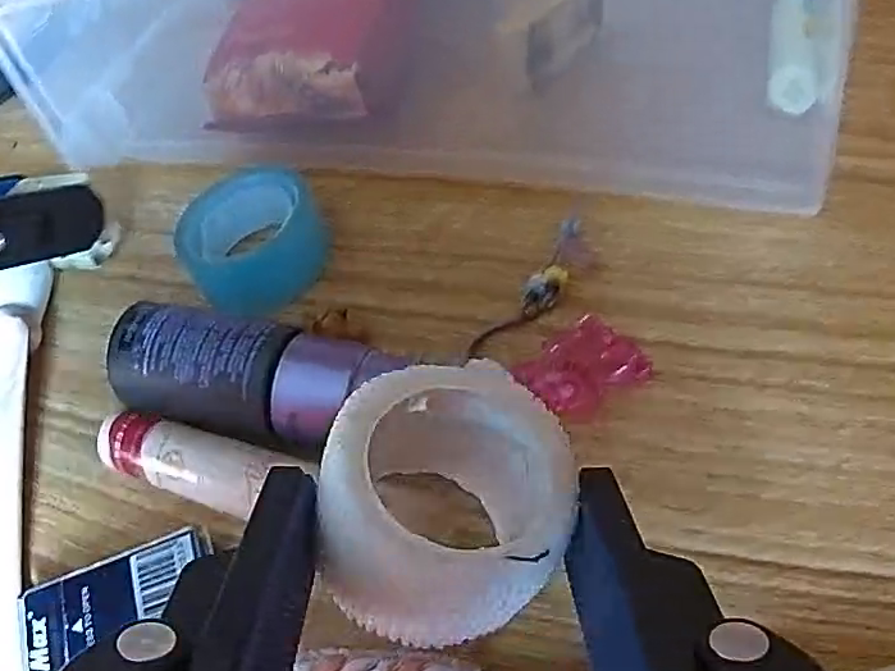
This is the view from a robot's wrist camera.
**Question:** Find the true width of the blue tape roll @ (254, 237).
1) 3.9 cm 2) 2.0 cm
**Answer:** 1)

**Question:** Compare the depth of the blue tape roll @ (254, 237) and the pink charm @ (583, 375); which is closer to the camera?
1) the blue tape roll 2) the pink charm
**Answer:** 2)

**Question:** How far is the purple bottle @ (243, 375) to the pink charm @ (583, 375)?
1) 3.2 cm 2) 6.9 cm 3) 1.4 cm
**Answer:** 2)

